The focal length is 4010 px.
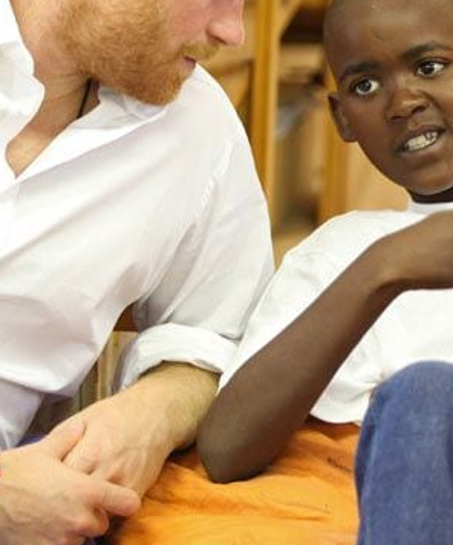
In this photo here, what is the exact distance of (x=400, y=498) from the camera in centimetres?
358

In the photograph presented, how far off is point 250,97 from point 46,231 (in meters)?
2.72

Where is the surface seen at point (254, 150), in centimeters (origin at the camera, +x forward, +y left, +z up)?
(683, -5, 21)

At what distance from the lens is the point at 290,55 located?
900cm

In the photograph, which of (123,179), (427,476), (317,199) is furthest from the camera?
(317,199)

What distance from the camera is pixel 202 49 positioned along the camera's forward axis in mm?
4223

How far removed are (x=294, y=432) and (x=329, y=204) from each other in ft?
14.3

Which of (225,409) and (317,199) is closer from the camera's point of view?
(225,409)

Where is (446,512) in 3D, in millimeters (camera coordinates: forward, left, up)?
(3558, -195, -212)

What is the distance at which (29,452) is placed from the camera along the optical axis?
159 inches

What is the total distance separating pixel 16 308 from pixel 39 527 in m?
0.35

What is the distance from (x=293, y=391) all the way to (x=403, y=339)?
32cm

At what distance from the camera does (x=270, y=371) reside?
408 cm

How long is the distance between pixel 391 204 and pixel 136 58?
5154mm

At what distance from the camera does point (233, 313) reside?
451cm

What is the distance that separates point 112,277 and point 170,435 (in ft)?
0.60

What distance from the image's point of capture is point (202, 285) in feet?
14.8

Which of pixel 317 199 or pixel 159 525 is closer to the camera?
pixel 159 525

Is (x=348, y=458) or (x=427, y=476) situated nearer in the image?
(x=427, y=476)

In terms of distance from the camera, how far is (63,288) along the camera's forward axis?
426 centimetres

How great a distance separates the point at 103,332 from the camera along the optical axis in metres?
4.43

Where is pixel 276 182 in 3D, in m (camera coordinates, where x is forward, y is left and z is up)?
(8.57, -0.11, 0.19)

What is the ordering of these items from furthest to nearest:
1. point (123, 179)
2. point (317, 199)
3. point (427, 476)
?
point (317, 199) → point (123, 179) → point (427, 476)
